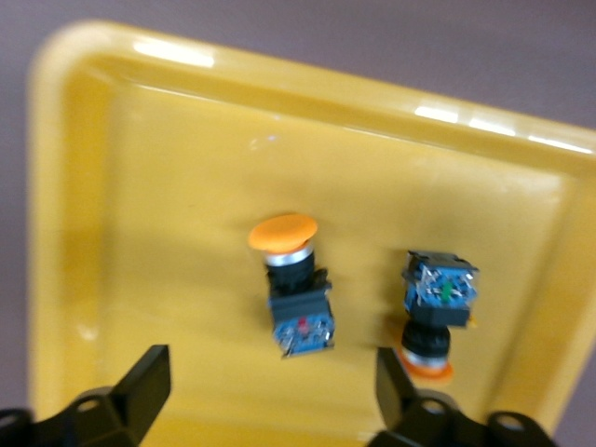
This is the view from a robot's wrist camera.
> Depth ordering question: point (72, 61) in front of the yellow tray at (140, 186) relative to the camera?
Yes.
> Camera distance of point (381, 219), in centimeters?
22.5 cm.
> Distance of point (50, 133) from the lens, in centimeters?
17.4 cm.
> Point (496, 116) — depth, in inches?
7.4 in.
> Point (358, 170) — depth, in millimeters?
216 mm.
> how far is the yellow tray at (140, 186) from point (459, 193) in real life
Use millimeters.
194 mm.
